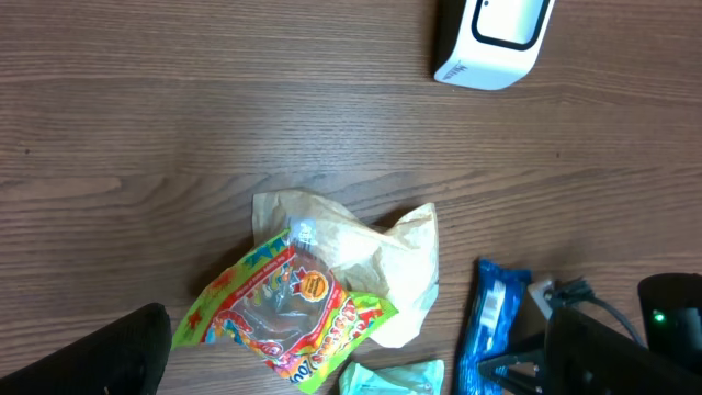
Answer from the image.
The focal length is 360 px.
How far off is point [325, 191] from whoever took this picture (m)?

0.367 m

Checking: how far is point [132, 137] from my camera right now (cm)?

32.1 cm

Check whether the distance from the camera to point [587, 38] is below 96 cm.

yes

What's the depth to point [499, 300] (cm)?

38.8 cm

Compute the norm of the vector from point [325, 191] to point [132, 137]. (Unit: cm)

18.4 cm

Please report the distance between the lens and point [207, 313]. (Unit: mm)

289 mm

